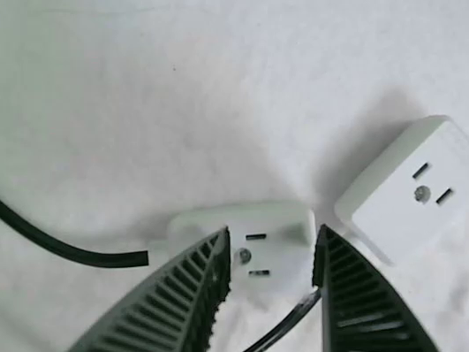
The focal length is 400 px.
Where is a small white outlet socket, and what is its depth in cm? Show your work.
Location: (272, 233)
Opposite edges: (242, 204), (242, 291)
Span in the image = 291 - 204 = 87 px
Actual span: about 2.7 cm
Distance = focal length * actual span / span in the image = 400 * 2.7 / 87 = 12.4 cm
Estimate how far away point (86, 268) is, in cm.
14.2
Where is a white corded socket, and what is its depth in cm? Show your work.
Location: (431, 173)
Opposite edges: (360, 239), (468, 138)
Span in the image = sqrt((468 - 360)^2 + (239 - 138)^2) = 148 px
Actual span: about 4.7 cm
Distance = focal length * actual span / span in the image = 400 * 4.7 / 148 = 12.7 cm
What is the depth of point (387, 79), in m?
0.142
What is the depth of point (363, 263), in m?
0.102
